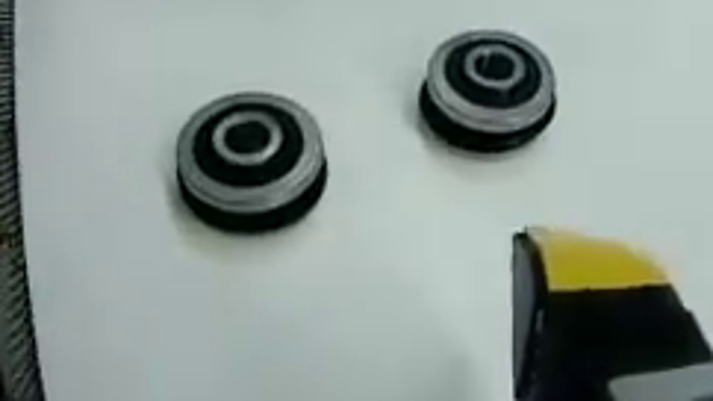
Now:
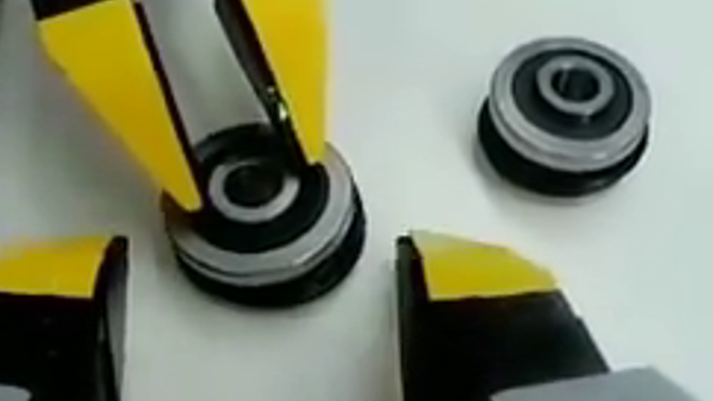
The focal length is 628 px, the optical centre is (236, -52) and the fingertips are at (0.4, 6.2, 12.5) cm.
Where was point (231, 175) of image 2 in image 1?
[231, 128]
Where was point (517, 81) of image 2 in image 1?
[448, 63]
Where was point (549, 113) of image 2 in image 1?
[474, 88]
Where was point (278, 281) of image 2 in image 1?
[262, 210]
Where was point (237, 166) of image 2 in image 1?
[237, 122]
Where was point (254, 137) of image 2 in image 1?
[252, 101]
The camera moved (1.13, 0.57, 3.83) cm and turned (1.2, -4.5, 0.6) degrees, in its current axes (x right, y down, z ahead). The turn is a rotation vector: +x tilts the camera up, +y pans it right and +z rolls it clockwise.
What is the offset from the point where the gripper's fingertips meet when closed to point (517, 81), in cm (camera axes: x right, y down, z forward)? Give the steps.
Match in image 1: (448, 63)
Lens distortion: too large to triangulate
Estimated depth ~ 14.3 cm
Right of the camera ~ 7.0 cm
Down from the camera ~ 3.3 cm
From the fingertips = (right, down, depth) - fingertips = (7.0, 3.3, 14.3) - (0.4, 6.2, 12.5) = (6.6, -2.9, 1.8) cm
Between the fingers? no
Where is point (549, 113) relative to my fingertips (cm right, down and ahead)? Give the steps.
Match in image 1: (474, 88)
Lens distortion: too large to triangulate
Estimated depth ~ 13.1 cm
Right of the camera ~ 7.3 cm
Down from the camera ~ 3.9 cm
From the fingertips = (right, down, depth) - fingertips = (7.3, 3.9, 13.1) - (0.4, 6.2, 12.5) = (6.9, -2.3, 0.6) cm
Between the fingers? no
